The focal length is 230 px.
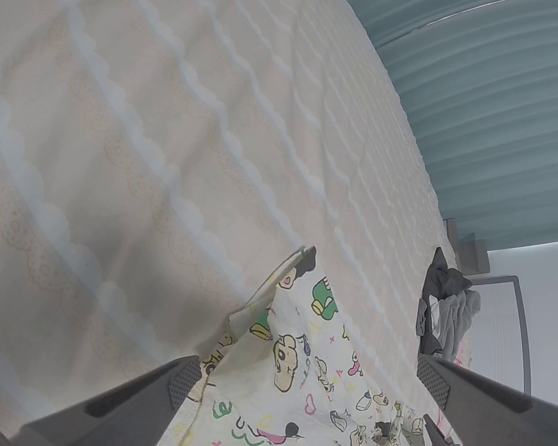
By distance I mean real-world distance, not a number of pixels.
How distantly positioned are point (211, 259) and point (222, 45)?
0.756 feet

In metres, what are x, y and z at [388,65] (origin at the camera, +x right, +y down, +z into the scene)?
(0.569, -0.879, 1.048)

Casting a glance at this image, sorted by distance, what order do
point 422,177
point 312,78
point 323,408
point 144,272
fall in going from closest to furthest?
point 144,272 → point 323,408 → point 312,78 → point 422,177

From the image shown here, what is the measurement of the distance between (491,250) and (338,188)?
1956 millimetres

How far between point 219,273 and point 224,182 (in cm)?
7.5

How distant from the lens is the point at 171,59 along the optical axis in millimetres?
176

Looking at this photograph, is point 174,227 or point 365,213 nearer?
point 174,227

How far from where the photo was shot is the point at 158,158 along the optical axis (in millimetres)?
156

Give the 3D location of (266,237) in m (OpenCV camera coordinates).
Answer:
(-0.011, 0.013, 0.212)

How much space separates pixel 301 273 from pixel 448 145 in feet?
4.817

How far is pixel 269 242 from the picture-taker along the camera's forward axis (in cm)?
21.3

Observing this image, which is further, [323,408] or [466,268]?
[466,268]

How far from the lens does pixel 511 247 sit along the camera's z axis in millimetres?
1284

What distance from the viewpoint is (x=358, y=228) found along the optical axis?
0.345 metres

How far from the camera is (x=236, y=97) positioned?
0.729 feet

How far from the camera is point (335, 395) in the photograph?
0.701ft

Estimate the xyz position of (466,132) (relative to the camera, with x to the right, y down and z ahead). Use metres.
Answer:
(1.064, -0.562, 1.044)

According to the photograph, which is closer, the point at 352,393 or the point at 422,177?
the point at 352,393

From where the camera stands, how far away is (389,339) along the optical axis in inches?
14.04

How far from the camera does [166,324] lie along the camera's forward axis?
13.5cm

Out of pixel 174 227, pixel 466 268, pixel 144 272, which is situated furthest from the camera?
pixel 466 268

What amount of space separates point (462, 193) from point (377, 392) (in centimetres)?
157.6

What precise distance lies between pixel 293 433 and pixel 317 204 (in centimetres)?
23.8
